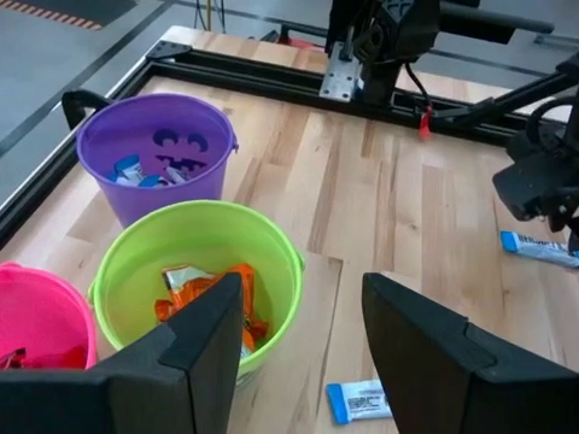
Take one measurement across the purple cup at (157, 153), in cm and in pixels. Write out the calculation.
Physical span: about 14.6 cm
Edges: (91, 173), (232, 131)
Apparent span = sqrt((232 - 91)^2 + (173 - 131)^2) = 147 px
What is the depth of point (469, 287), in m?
0.427
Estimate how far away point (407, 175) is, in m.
0.540
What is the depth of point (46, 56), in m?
2.280
